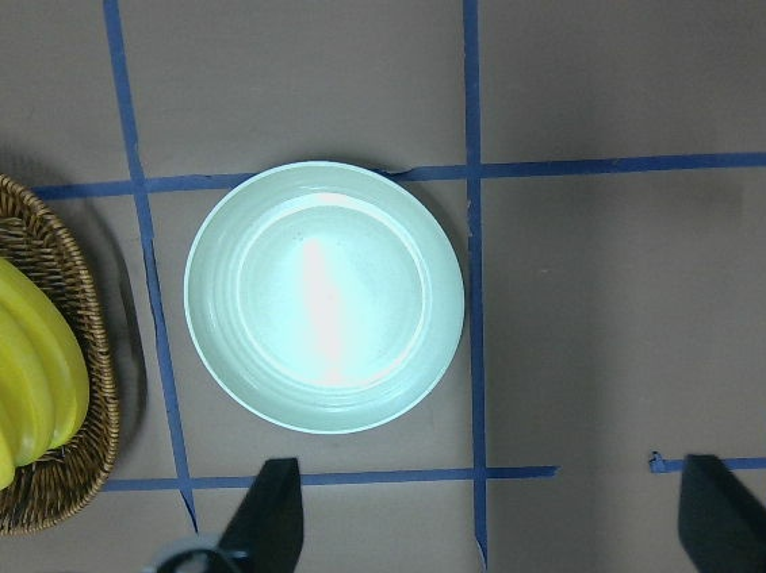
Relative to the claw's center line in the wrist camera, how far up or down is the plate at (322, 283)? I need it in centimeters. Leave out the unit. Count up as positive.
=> +0.3
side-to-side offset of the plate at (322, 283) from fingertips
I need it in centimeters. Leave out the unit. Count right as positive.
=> -10.6
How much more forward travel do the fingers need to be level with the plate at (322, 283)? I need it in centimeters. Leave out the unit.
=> 30.7
